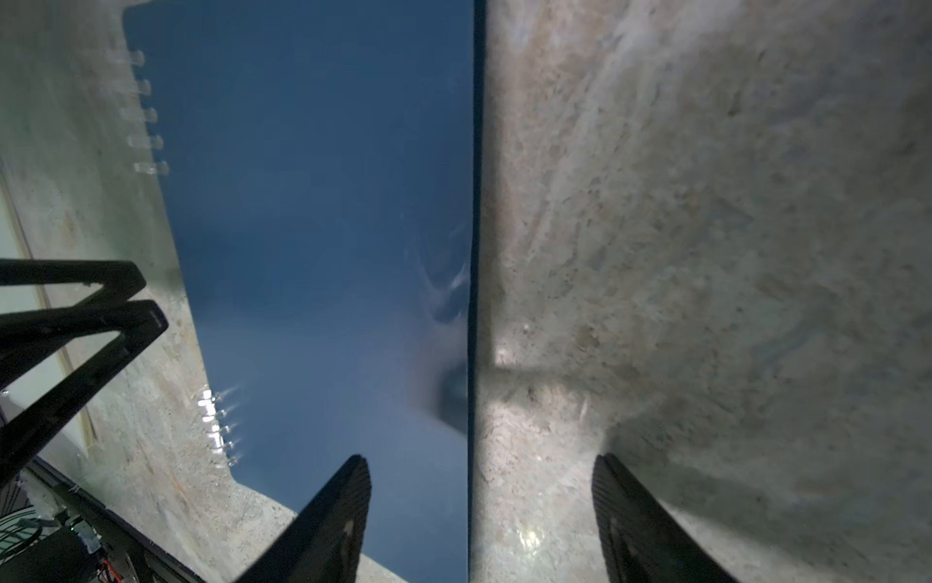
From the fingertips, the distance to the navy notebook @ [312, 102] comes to 11.9 cm.
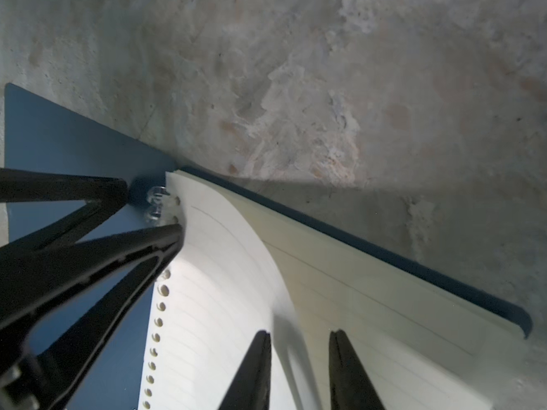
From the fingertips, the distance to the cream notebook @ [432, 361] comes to 5.5 cm.
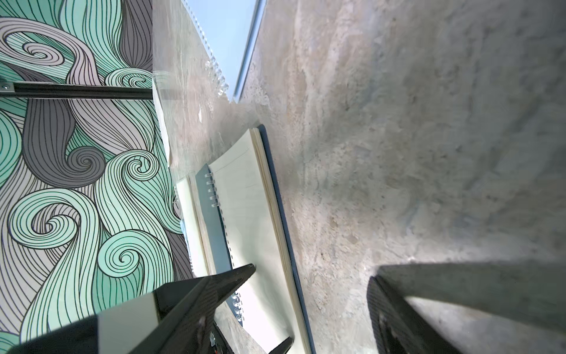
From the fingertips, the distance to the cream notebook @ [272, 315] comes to 11.8 cm.
